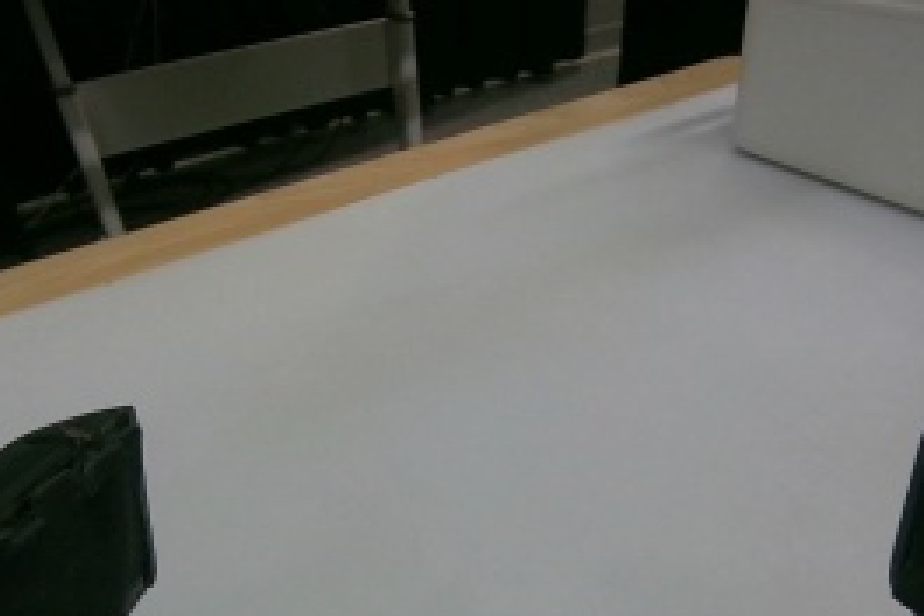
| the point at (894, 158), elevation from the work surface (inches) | 1.1 |
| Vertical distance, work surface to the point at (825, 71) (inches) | 2.4 |
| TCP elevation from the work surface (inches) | 4.3 |
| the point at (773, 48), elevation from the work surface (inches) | 2.6 |
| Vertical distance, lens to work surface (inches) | 7.4 |
